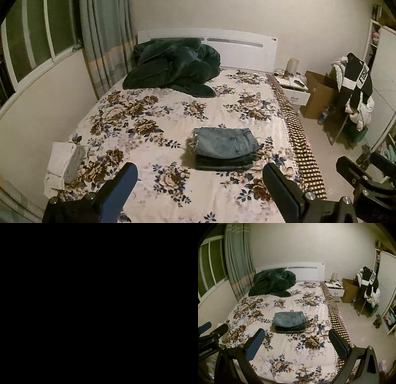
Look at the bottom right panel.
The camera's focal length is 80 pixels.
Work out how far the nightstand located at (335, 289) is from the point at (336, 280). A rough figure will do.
40 centimeters
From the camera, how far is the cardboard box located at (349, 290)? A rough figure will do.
152 centimeters
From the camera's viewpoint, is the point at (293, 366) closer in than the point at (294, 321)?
yes
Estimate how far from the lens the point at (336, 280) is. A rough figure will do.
173 centimeters
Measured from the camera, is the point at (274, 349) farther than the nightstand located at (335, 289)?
no
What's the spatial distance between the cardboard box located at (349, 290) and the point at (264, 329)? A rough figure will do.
196 centimeters
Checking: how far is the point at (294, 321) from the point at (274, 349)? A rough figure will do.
32 centimeters
